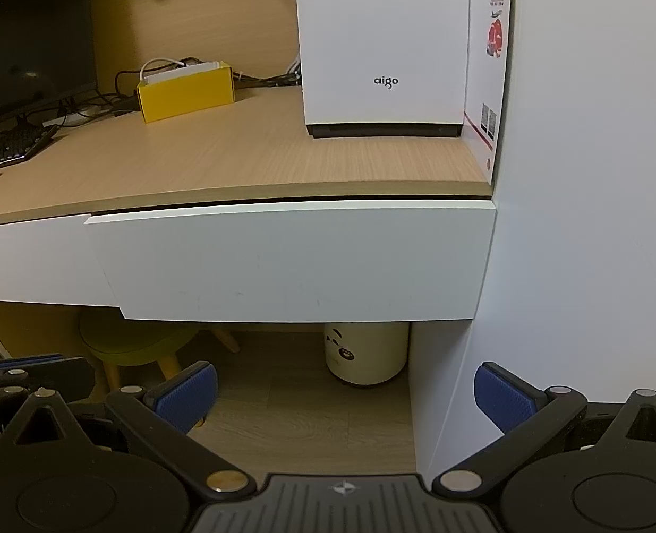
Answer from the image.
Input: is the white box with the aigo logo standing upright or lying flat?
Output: it's standing upright.
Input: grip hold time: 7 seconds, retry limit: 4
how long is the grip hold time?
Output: the grip hold time is 7 seconds.
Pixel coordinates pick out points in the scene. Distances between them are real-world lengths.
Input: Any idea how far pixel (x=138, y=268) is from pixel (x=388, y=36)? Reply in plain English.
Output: The distance of pixel (x=138, y=268) from pixel (x=388, y=36) is about 45.3 cm.
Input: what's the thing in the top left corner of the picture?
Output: a black monitor
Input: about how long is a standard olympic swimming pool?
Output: 50 metres
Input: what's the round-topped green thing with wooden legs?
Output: a small stool
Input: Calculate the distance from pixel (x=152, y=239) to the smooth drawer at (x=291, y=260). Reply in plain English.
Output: The distance from pixel (x=152, y=239) to the smooth drawer at (x=291, y=260) is 17.9 cm.
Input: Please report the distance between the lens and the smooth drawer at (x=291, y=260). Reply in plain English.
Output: The camera sees the smooth drawer at (x=291, y=260) at a depth of 45.9 cm.
